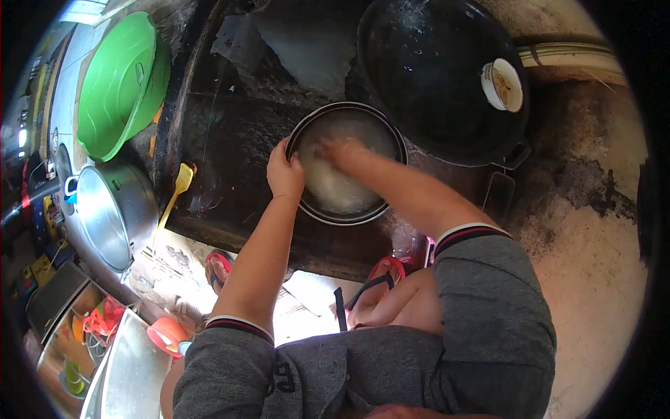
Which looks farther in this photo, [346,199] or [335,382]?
[346,199]

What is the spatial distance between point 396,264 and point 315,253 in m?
0.225

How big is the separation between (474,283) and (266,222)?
28.5 centimetres

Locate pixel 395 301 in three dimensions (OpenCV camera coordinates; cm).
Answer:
(10.8, 13.7, 30.4)

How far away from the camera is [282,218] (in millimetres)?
329

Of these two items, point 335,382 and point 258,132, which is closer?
point 335,382

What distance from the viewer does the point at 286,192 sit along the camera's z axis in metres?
0.353

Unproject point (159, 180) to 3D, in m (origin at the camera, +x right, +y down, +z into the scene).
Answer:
(-0.478, -0.096, 0.472)

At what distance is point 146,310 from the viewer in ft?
2.335

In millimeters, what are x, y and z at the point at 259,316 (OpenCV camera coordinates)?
(-87, 132, 245)

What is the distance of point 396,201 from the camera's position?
12.05 inches

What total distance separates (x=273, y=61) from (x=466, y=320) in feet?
1.975

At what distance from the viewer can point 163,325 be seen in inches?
25.44

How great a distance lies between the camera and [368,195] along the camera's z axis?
0.449 m

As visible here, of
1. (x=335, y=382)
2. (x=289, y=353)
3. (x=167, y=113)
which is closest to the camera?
(x=335, y=382)

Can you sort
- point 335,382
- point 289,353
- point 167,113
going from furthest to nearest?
point 167,113, point 289,353, point 335,382

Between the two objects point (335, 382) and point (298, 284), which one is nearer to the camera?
point (335, 382)

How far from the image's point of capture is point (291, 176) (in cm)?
36.0

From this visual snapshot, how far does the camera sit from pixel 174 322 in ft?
2.237

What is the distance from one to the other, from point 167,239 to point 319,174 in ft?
1.654

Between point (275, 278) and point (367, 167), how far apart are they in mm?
229

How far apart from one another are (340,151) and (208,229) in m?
0.432

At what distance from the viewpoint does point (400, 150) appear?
379 millimetres
